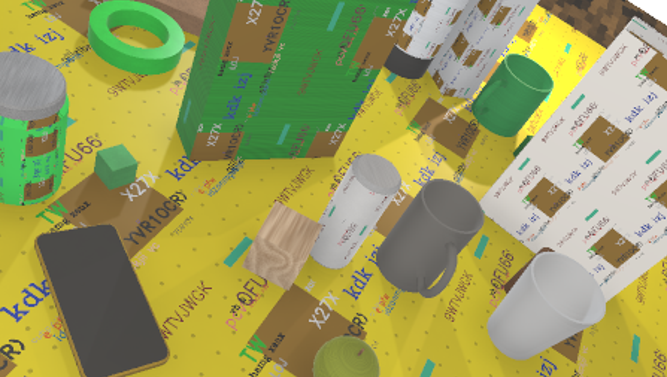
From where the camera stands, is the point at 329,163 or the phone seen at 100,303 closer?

the phone seen at 100,303

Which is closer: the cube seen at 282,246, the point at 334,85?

the cube seen at 282,246

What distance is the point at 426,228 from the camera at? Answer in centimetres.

about 65.6 centimeters

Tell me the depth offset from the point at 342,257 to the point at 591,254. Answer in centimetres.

about 13.3 centimeters

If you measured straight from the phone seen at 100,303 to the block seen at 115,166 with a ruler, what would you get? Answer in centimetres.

about 15.1 centimeters

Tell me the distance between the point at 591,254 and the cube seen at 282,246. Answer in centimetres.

about 42.5 centimeters

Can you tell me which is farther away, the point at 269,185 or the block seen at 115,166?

the point at 269,185

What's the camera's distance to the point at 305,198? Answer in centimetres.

about 75.5 centimeters

